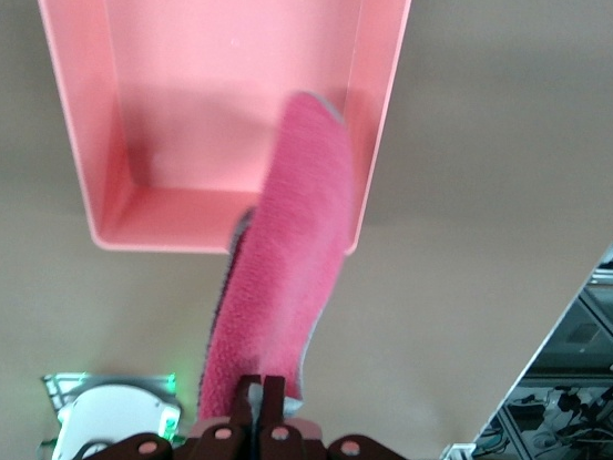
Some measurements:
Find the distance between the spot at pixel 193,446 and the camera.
111 mm
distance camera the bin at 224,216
437 mm
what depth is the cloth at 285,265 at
194 mm
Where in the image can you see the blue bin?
I can't see the blue bin here.
